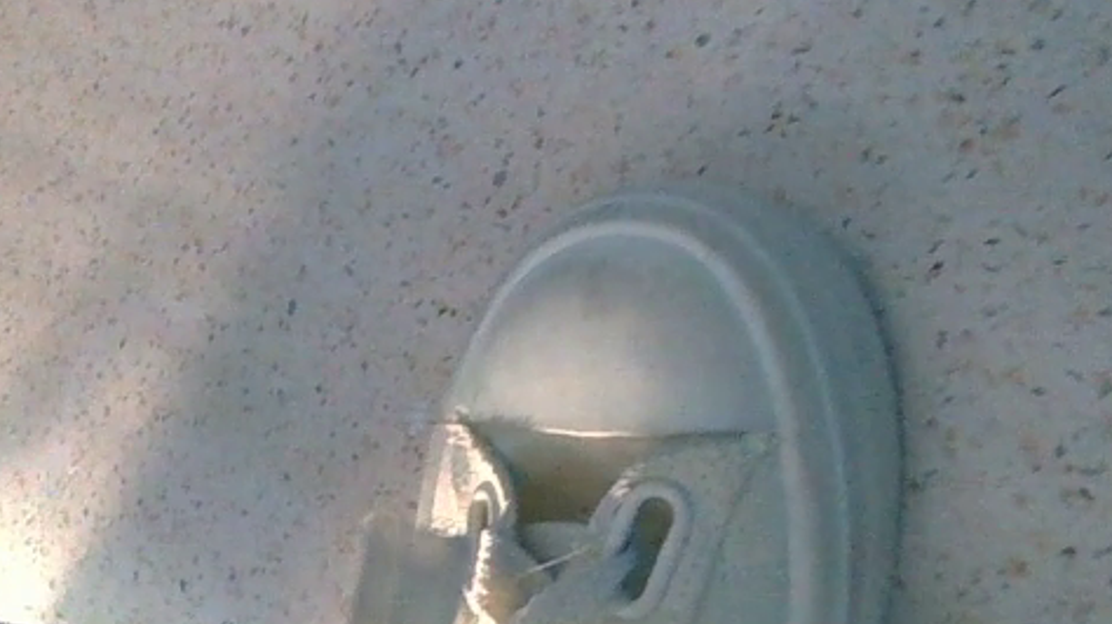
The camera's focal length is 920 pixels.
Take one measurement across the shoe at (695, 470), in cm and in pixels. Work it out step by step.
Real size ≈ 9.3 cm
Endpoints: (432, 431), (898, 501)
Size in the image = √((898 - 432)² + (501 - 431)²) = 471 px
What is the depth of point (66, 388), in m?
0.373
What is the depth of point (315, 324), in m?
0.288
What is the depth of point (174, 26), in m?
0.348
